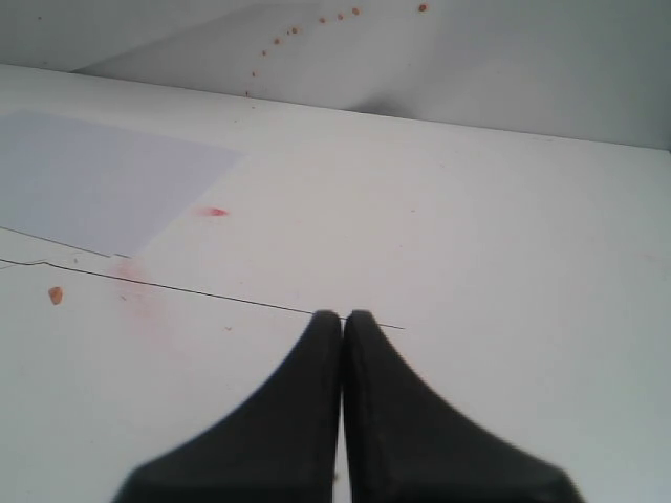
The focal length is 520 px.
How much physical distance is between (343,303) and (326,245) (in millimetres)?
75

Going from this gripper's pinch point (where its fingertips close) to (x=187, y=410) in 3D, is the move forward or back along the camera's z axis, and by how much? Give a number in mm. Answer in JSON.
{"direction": "forward", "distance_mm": 193}

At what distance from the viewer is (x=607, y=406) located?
1.101 feet

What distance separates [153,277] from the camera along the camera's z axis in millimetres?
410

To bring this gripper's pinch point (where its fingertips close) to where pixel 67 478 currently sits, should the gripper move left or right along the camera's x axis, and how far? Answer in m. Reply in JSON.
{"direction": "left", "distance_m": 0.142}

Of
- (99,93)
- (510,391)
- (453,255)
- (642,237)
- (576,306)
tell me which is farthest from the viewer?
(99,93)

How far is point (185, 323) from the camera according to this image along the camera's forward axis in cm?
37.1

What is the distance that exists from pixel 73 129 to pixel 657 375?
2.051 feet

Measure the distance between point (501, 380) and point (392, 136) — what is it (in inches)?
15.07

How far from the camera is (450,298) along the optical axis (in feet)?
1.348

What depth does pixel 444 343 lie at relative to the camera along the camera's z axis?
37.1 centimetres

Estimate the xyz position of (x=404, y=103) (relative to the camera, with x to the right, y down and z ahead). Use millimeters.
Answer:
(94, -173, 702)

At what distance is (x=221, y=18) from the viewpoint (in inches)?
26.64

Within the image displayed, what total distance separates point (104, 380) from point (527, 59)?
0.581 meters

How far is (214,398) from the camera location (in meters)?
0.321

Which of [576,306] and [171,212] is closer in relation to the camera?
[576,306]

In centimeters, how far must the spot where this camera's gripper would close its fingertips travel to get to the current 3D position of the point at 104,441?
23.3

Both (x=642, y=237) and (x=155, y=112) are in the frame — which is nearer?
(x=642, y=237)

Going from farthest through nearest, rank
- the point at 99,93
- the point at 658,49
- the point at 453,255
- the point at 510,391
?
1. the point at 99,93
2. the point at 658,49
3. the point at 453,255
4. the point at 510,391

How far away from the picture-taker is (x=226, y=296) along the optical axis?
39.7cm

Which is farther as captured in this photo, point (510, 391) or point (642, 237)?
point (642, 237)

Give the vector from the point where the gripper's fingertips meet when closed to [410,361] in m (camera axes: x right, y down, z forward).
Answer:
(0.051, 0.056, 0.235)

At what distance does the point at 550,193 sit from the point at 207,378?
0.412 metres

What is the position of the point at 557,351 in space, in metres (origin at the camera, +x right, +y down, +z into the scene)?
(0.159, 0.086, 0.372)

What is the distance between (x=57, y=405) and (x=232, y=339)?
110 millimetres

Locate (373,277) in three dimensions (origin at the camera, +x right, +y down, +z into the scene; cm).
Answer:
(3.2, 3.8, 42.5)

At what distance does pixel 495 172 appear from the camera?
1.950 ft
